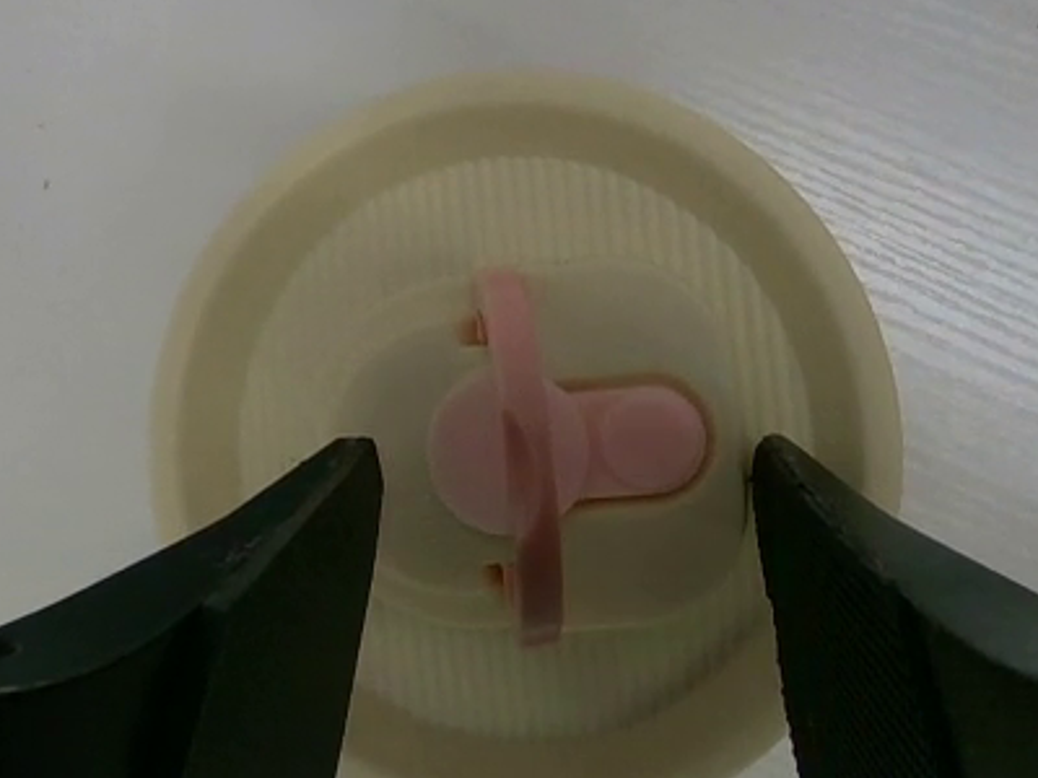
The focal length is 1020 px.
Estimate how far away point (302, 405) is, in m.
0.16
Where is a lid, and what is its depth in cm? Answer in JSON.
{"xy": [543, 283], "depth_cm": 14.8}
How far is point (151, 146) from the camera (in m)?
0.22
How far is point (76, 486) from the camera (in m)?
0.22
